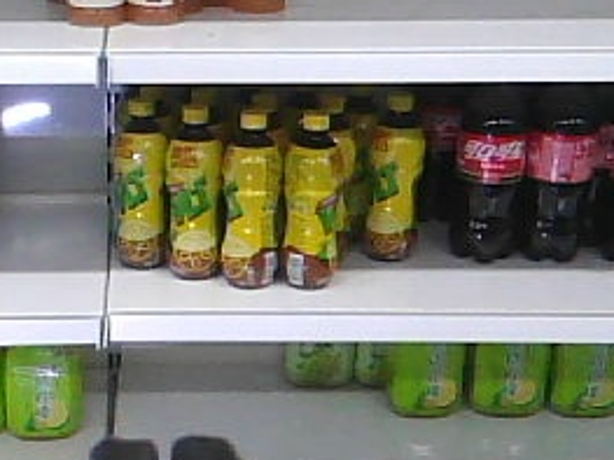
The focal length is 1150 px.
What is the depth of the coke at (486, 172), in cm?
132.7
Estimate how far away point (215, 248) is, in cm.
135.2
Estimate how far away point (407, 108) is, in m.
1.346
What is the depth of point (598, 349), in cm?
148.2
